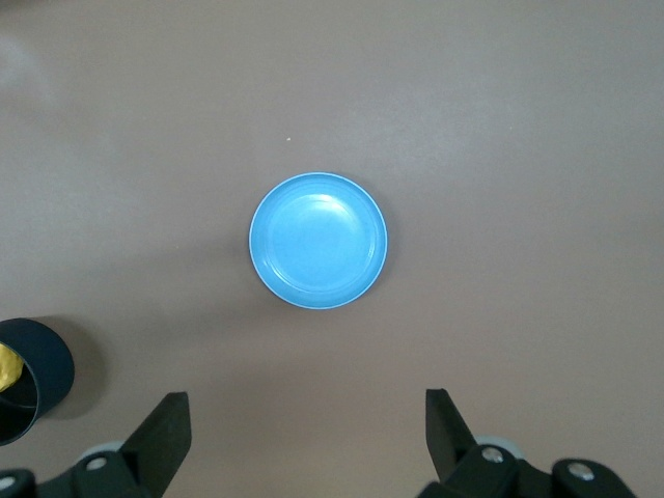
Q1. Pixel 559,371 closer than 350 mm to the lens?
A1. No.

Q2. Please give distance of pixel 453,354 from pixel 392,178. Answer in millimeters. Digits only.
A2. 282

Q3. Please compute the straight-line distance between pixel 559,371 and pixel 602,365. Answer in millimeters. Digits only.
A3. 64

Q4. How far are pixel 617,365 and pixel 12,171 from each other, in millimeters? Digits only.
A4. 956

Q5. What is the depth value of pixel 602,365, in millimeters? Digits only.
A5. 607

